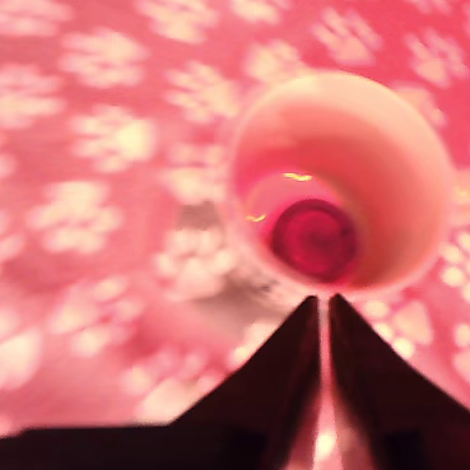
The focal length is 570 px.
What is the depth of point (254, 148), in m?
0.212
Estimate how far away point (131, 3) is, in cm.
29.1
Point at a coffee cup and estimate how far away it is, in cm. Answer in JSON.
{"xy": [399, 148], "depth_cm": 22.4}
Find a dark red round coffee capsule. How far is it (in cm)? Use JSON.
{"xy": [316, 238], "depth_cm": 26.7}
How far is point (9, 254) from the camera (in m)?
0.239
